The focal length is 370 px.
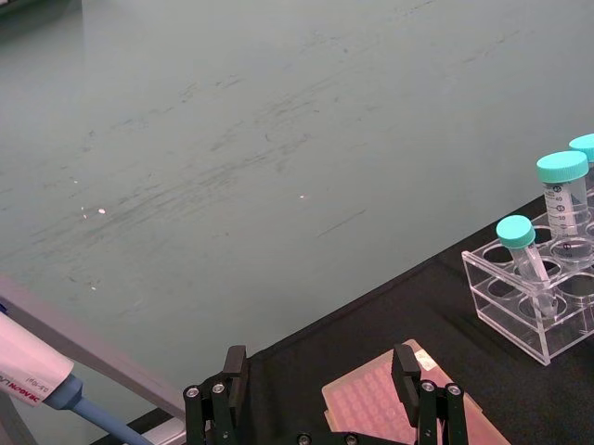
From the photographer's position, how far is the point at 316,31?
627 mm

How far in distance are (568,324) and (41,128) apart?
72.6 centimetres

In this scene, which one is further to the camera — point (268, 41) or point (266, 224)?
point (266, 224)

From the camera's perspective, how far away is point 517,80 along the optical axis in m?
0.752

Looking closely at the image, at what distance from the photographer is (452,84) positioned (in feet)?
2.352

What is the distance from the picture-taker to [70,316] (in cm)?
61.4

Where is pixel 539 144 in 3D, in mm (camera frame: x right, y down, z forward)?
(539, -163, 810)

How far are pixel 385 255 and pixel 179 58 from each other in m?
0.535

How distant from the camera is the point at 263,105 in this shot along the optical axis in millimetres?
633

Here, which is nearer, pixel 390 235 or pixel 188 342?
pixel 188 342

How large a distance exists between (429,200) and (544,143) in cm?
30.9

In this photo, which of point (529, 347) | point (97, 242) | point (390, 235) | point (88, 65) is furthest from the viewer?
point (390, 235)

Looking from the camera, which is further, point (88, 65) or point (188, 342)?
point (188, 342)

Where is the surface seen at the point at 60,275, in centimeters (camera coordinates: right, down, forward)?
(-39.4, 9.7, 60.0)

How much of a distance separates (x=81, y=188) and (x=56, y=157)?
59mm

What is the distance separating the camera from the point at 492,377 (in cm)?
34.5

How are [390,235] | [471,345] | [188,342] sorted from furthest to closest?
[390,235] → [188,342] → [471,345]

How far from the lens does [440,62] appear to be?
698 mm

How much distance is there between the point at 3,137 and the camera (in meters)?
0.545

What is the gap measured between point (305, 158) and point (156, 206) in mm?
276

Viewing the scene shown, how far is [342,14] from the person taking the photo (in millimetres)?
631

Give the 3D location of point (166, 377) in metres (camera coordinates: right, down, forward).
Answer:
(-0.249, 0.303, 0.685)

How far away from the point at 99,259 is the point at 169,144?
22.7cm
